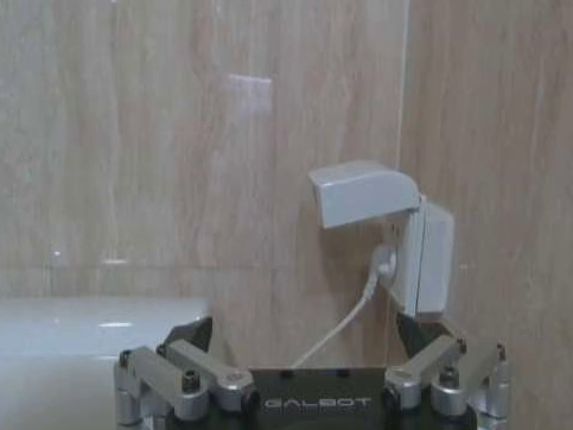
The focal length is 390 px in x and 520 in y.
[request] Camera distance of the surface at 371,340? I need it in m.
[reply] 0.500
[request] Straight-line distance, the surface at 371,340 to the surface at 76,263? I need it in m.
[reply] 0.372
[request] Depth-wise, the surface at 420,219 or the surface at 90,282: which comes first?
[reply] surface at 420,219
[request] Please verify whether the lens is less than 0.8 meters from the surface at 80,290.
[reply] yes
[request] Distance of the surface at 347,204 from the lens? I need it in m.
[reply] 0.358
